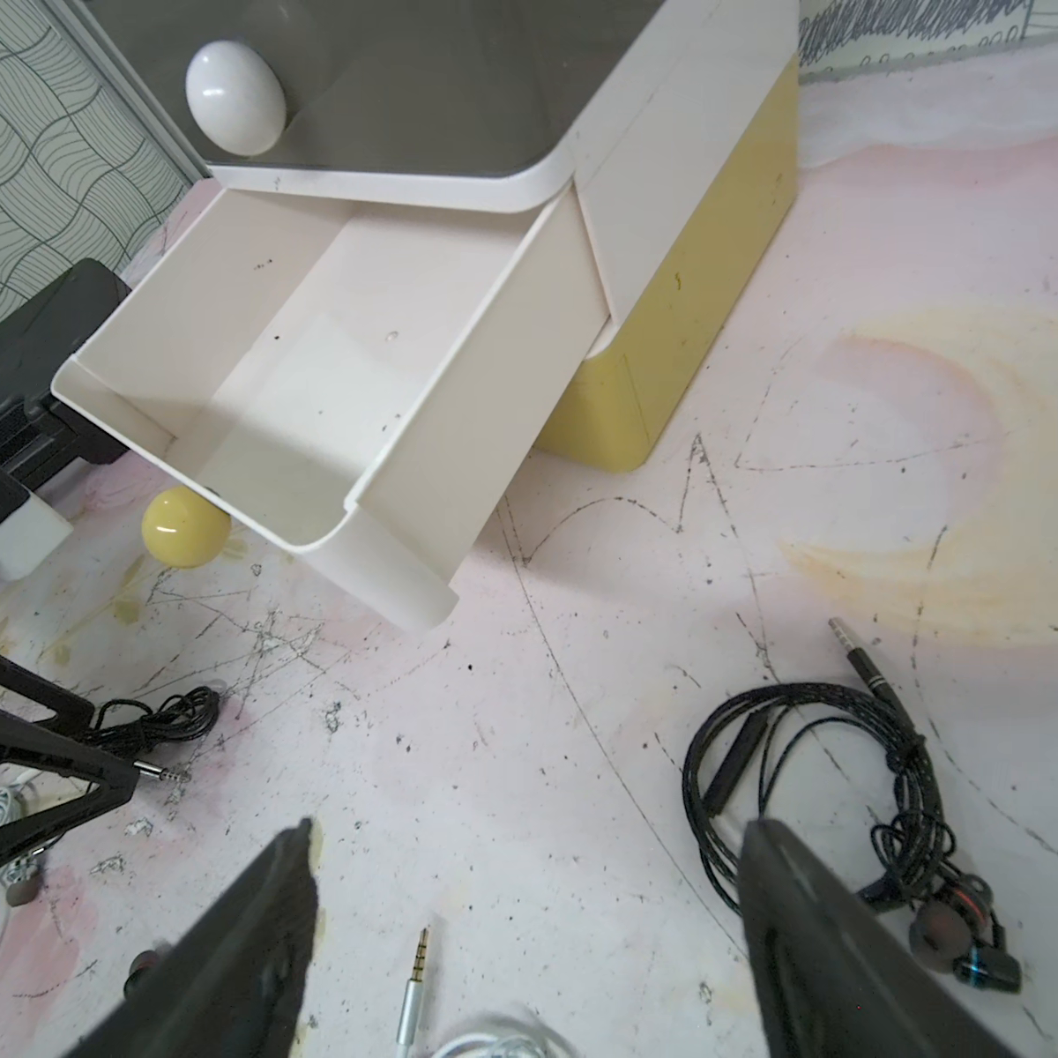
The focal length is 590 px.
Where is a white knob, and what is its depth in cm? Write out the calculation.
Pixel: (234, 93)
Edge pixels: (202, 131), (267, 66)
Apparent size = √((267 − 202)² + (131 − 66)²) = 92 px
True size ≈ 2.8 cm
Depth = focal length × true size / apparent size = 590 × 2.8 / 92 = 18.0 cm
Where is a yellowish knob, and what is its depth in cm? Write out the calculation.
Pixel: (188, 526)
Edge pixels: (161, 562), (204, 498)
Apparent size = √((204 − 161)² + (562 − 498)²) = 77 px
True size ≈ 2.6 cm
Depth = focal length × true size / apparent size = 590 × 2.6 / 77 = 19.9 cm
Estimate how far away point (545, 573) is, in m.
0.275
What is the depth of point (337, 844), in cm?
24.8
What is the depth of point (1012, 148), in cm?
29.8
